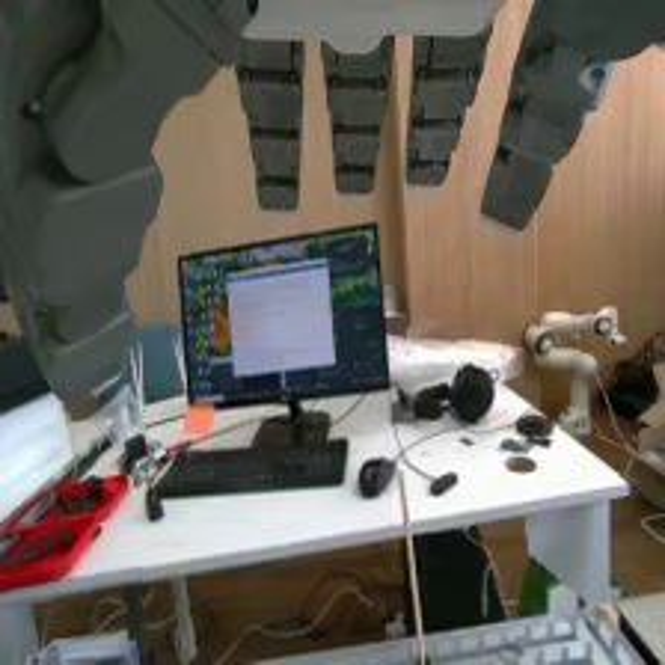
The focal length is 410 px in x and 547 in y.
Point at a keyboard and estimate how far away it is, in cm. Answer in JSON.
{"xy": [253, 470], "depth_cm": 93.7}
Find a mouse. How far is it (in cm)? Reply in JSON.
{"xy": [378, 476], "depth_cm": 81.9}
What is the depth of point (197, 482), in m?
0.930
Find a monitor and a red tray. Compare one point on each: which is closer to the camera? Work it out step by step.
Monitor: at (283, 316), depth ≈ 108.1 cm
Red tray: at (51, 550), depth ≈ 76.9 cm
Depths: 76.9 < 108.1
Closer to the camera: red tray
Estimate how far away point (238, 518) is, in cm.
81.2
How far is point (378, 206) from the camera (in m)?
2.718
